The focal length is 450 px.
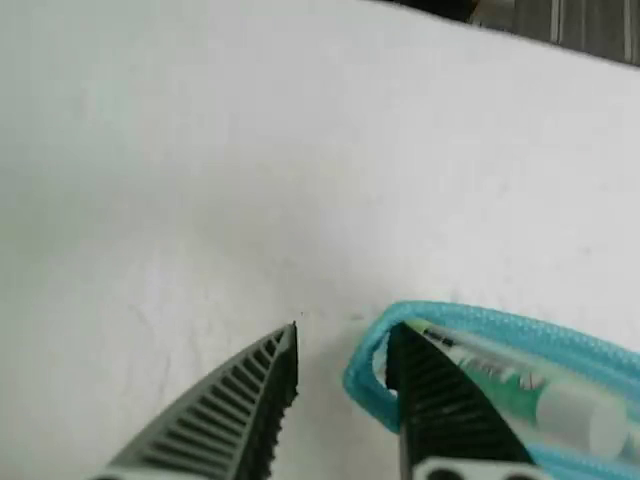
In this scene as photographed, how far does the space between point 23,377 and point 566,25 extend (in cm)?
179.2

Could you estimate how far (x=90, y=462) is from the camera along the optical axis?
0.292 m

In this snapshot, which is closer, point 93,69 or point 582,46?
point 93,69

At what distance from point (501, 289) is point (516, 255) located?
34 millimetres

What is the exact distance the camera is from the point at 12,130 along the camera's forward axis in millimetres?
351

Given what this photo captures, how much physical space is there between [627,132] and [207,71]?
1.295ft

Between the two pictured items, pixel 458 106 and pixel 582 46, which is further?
pixel 582 46

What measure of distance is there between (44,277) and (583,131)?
47.3 centimetres

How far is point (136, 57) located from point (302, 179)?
0.572 feet

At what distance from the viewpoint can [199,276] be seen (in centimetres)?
33.8

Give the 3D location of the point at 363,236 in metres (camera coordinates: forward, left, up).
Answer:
(0.367, -0.035, 0.003)

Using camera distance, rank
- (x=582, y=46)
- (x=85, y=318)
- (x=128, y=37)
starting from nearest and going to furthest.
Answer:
(x=85, y=318)
(x=128, y=37)
(x=582, y=46)

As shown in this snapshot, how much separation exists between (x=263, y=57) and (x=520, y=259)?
282 millimetres

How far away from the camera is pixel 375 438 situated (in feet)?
1.058

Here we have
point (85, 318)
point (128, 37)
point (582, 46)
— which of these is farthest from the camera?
point (582, 46)

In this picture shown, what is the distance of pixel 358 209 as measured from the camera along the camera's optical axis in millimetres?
373

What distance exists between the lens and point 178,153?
1.193 ft

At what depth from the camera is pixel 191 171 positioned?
0.361 meters

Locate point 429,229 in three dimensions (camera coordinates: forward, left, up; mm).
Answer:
(377, -91, 9)

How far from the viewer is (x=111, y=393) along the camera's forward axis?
0.306 metres

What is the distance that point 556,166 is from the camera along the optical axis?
0.411 metres

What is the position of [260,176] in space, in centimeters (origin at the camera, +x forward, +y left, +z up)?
(36.8, 4.9, 5.2)
